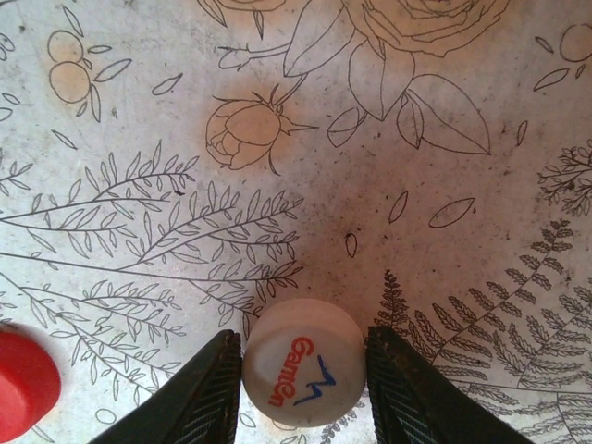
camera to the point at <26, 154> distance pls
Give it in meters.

It's about 0.092 meters away.

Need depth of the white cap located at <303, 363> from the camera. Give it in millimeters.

Roughly 87 millimeters from the viewpoint.

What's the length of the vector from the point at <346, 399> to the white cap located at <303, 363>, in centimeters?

Just about 1.5 centimeters.

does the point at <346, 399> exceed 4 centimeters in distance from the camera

yes

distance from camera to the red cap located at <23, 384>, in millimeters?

Looks like 99 millimeters.

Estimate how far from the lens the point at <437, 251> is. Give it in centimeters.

Looks like 9.3 centimeters.

